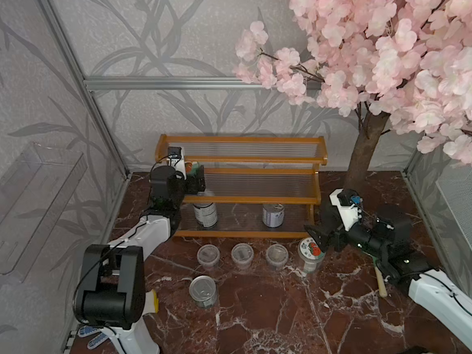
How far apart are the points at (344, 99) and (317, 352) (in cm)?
64.5
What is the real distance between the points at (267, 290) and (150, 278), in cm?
36.8
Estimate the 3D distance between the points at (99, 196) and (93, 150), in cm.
17.0
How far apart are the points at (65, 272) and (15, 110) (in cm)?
47.6
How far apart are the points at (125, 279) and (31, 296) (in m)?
0.469
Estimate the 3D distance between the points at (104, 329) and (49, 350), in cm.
49.0
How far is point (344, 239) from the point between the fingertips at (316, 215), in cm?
10.6
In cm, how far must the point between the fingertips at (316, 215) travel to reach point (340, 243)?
10.8
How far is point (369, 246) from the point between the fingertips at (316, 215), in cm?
16.2
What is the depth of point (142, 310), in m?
0.527
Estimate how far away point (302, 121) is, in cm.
110.9
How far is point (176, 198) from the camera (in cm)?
78.4
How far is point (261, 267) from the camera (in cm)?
96.2
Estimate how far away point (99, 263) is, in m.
0.498
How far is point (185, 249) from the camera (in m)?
0.996
